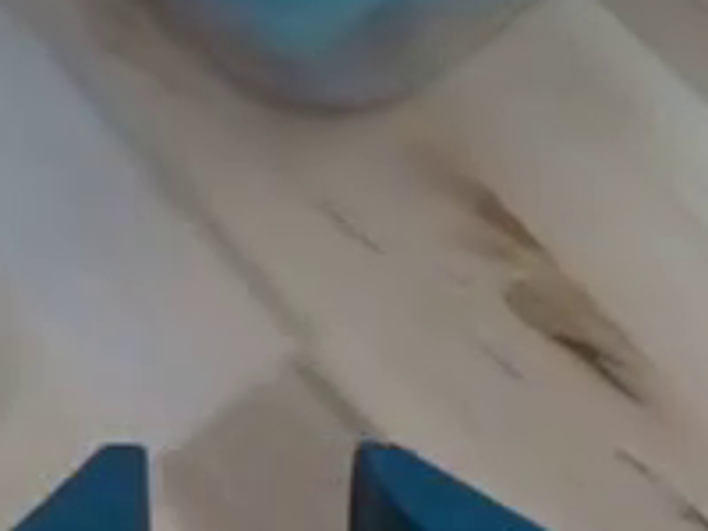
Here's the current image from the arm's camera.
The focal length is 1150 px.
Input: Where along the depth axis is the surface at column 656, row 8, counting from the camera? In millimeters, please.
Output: 251 millimeters
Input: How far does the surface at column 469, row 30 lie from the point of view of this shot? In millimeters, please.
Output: 249 millimeters
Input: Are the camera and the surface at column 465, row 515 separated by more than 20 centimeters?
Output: No
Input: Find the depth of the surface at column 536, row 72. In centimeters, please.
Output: 24.6 centimeters
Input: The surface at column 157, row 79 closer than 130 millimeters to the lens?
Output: No
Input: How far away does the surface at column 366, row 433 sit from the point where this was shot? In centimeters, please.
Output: 22.1 centimeters
